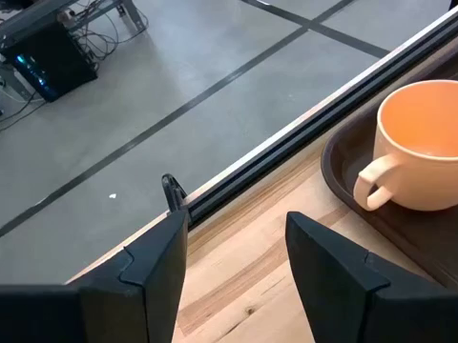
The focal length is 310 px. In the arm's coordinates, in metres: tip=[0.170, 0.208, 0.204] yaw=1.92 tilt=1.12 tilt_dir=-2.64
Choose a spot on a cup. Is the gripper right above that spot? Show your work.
Cup: pixel (435, 143)
Going straight down, the gripper lands: below the image
Offset right in the image ≈ 0.165 m
Offset up in the image ≈ 0.164 m
Image right, in the arm's axes = (cos(yaw), sin(yaw)) = (cos(1.92), sin(1.92)) = (-0.342, 0.940)
Image up, in the arm's axes = (-sin(yaw), cos(yaw)) = (-0.940, -0.342)
Move = offset right × image right + offset up × image up = 0.165 × (-0.342, 0.940) + 0.164 × (-0.940, -0.342) = (-0.211, 0.099) m
New position = tip + move = (0.170, 0.208) + (-0.211, 0.099) = (-0.041, 0.307) m
Distance to move = √((-0.211)² + 0.099²) = 0.233 m
Lined up (within 0.02 m)? 0.233 ≥ 0.02, so no
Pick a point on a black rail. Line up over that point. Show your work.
Black rail: pixel (288, 143)
Going straight down, the gripper lands: below the image
Offset right in the image ≈ 0.030 m
Offset up in the image ≈ 0.222 m
Image right, in the arm's axes = (cos(yaw), sin(yaw)) = (cos(1.92), sin(1.92)) = (-0.342, 0.940)
Image up, in the arm's axes = (-sin(yaw), cos(yaw)) = (-0.940, -0.342)
Move = offset right × image right + offset up × image up = 0.030 × (-0.342, 0.940) + 0.222 × (-0.940, -0.342) = (-0.219, -0.048) m
New position = tip + move = (0.170, 0.208) + (-0.219, -0.048) = (-0.049, 0.160) m
Distance to move = √((-0.219)² + (-0.048)²) = 0.224 m
Lined up before the move (within 0.02 m)? 0.224 ≥ 0.02, so no
